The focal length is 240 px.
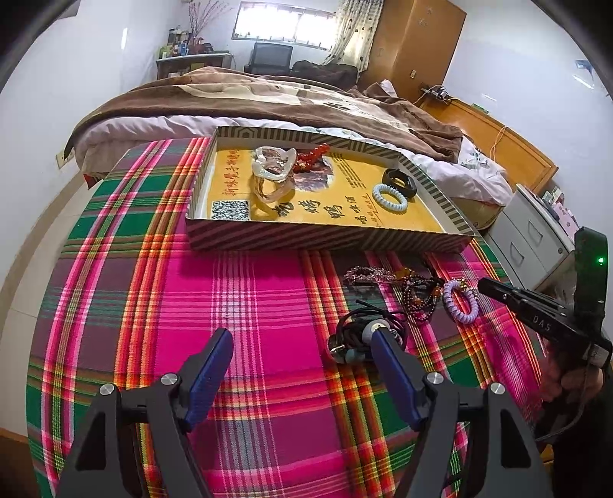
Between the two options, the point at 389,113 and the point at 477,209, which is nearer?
the point at 477,209

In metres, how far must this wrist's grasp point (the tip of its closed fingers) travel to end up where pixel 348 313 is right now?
0.047

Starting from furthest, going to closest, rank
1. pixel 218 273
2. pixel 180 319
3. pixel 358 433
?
pixel 218 273 > pixel 180 319 > pixel 358 433

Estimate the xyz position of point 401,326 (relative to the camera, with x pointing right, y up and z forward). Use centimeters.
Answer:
(7.3, -4.3, 16.4)

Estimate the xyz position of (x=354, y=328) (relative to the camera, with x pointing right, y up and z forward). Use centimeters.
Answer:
(3.4, -4.0, 15.0)

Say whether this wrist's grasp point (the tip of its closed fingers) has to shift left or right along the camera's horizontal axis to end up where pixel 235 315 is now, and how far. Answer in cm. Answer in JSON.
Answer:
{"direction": "left", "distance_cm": 4.7}

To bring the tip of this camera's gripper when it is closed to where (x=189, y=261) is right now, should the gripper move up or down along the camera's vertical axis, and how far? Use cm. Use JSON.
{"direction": "up", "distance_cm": 4.0}

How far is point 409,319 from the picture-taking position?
0.610 ft

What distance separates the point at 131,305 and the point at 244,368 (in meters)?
0.096

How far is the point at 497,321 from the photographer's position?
0.210m

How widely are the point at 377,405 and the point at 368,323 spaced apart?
0.058 metres

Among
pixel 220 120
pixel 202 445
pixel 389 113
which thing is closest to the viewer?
pixel 202 445

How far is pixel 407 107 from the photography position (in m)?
1.311

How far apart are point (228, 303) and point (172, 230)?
96 millimetres

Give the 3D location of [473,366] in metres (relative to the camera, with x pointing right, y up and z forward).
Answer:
(0.159, -0.092, 0.165)

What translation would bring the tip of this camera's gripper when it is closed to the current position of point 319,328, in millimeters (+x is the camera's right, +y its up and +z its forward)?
(11, -8, 35)

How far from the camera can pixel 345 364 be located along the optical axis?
15.1cm

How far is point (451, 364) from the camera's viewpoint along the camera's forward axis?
164 mm

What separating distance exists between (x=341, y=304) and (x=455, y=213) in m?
0.234

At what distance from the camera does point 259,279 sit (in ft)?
0.595

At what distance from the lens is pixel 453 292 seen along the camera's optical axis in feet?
0.720

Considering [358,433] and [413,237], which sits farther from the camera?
[413,237]

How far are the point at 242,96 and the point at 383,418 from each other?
1037mm

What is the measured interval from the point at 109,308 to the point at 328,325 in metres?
0.169

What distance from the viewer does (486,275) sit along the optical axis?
0.261m

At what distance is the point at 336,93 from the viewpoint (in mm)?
1454

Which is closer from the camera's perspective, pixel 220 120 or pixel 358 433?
pixel 358 433
